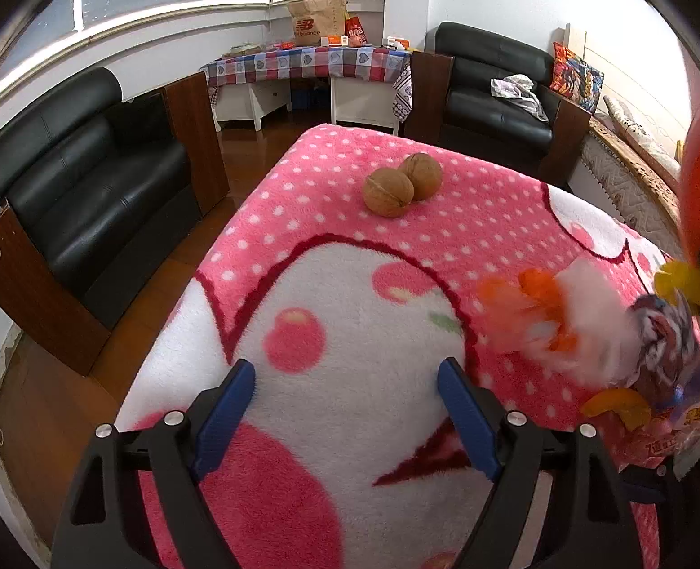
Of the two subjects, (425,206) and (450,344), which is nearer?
(450,344)

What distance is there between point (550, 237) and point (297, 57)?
59.52 inches

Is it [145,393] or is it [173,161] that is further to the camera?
[173,161]

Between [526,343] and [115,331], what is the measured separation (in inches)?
38.55

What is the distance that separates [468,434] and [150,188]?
2.879ft

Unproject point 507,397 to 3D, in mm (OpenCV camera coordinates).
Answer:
(77, 55, 112)

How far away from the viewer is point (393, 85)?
110.4 cm

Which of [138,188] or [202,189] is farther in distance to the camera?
[202,189]

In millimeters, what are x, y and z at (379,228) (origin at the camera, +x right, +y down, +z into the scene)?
(20, -37, 181)

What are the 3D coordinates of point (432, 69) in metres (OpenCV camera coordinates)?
(0.378, -0.975, 0.934)

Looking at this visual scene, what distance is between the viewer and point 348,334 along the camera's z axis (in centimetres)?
13.4

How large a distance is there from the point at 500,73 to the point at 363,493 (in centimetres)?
181.1

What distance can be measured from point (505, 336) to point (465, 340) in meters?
0.023

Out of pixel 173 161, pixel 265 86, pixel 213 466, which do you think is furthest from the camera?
pixel 265 86

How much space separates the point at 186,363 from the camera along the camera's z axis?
117 millimetres

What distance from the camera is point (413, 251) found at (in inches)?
6.63

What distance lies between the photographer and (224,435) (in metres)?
0.080

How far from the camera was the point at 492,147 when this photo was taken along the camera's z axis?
43.51 inches

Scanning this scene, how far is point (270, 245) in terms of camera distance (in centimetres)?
16.5

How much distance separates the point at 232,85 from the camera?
1.275 m

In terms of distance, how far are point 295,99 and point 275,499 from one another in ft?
7.229

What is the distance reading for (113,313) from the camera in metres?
0.604

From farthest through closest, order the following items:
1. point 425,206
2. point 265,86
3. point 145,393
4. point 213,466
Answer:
point 265,86 > point 425,206 > point 145,393 > point 213,466
